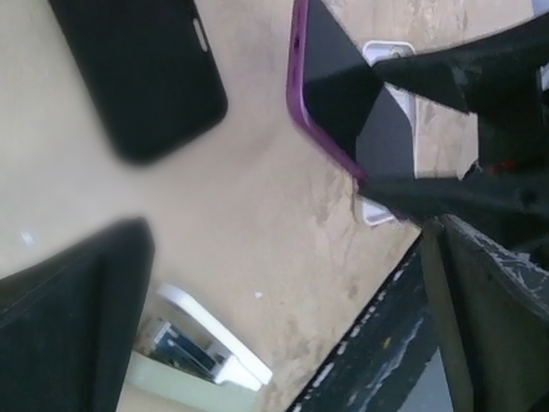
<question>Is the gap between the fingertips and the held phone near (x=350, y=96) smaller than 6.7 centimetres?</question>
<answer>no</answer>
